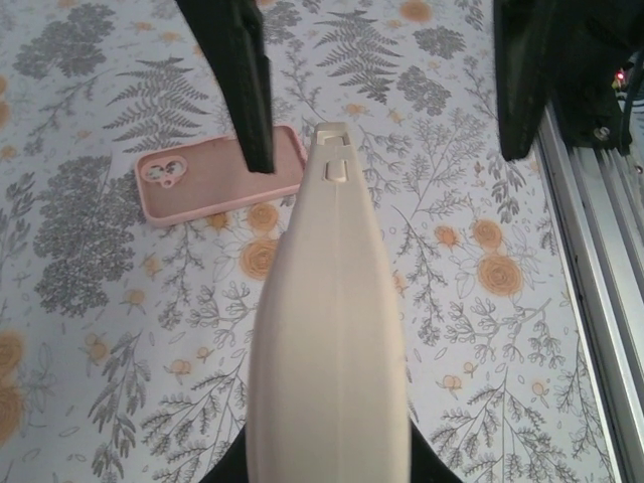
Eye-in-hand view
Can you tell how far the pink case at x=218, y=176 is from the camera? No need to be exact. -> 40 centimetres.
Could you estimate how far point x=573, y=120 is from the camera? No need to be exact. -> Roughly 46 centimetres.
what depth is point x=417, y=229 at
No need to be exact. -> 39 centimetres or so.
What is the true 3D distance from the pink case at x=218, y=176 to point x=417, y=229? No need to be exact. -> That's roughly 19 centimetres.
